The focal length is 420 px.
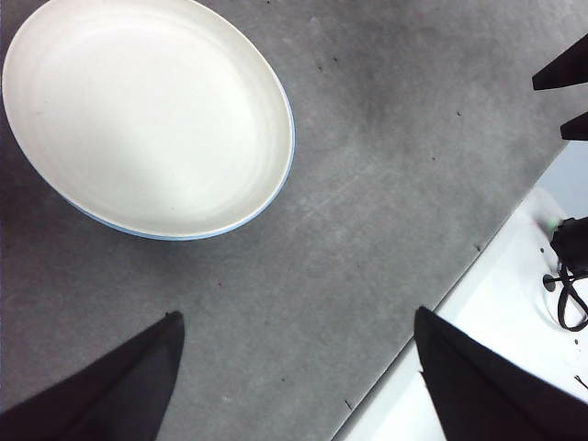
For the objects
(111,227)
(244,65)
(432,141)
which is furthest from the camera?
(432,141)

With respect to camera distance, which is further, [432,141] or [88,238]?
[432,141]

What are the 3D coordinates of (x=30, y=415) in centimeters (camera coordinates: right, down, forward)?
(-4.7, 3.4, 7.3)

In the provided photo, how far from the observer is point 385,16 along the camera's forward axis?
0.48 m

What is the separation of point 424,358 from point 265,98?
1.005 feet

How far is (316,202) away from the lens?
375mm

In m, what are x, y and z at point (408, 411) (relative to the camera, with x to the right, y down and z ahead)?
(0.090, 0.160, 0.352)

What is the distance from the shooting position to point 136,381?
3.68 inches

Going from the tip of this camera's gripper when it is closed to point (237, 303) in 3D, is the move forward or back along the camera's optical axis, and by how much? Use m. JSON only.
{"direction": "forward", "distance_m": 0.197}

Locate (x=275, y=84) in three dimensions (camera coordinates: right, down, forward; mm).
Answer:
(-22, -118, 363)

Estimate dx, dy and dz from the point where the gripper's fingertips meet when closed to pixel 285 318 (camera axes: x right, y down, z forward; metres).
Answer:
(-0.013, 0.048, 0.209)

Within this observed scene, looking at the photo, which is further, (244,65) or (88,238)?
(244,65)

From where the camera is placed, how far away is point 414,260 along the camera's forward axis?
15.81 inches

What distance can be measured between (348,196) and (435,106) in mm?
172

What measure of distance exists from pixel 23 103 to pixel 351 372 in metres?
0.30

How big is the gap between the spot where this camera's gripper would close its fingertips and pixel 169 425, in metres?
0.21

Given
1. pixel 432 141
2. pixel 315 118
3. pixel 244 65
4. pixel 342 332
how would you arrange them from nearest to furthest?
pixel 342 332
pixel 244 65
pixel 315 118
pixel 432 141

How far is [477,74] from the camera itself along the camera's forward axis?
522 millimetres

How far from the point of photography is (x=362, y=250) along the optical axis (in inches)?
14.97

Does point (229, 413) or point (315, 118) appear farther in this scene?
point (315, 118)

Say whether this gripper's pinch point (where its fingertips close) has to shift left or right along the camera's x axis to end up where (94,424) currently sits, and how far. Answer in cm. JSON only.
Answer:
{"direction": "left", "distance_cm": 4.0}

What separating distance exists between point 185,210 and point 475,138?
1.151ft

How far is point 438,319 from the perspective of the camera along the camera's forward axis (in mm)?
111

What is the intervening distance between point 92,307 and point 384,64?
37.0 cm

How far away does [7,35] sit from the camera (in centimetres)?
30.8

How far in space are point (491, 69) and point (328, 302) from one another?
1.286 feet

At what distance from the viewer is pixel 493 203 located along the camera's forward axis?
469 mm
